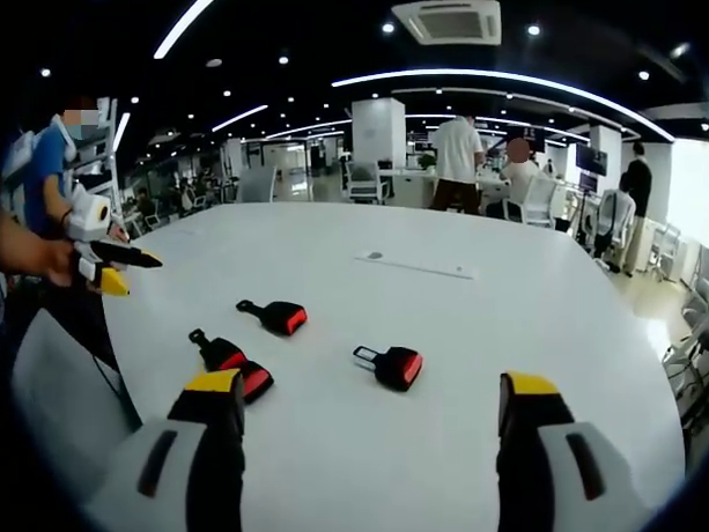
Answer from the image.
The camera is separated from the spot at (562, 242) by 68.4 centimetres.
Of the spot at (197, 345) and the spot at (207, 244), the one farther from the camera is the spot at (207, 244).
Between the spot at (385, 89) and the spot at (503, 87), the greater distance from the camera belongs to the spot at (385, 89).
